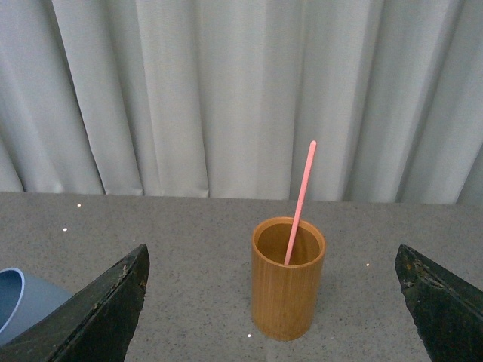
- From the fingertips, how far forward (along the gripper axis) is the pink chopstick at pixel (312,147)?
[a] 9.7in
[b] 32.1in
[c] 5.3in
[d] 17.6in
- [a]
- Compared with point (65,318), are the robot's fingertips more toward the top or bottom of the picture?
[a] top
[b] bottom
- [a]
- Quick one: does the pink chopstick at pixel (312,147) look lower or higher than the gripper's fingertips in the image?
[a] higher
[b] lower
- [a]
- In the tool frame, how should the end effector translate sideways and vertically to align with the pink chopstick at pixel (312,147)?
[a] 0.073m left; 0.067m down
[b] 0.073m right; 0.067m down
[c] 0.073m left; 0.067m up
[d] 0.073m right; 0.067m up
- [b]
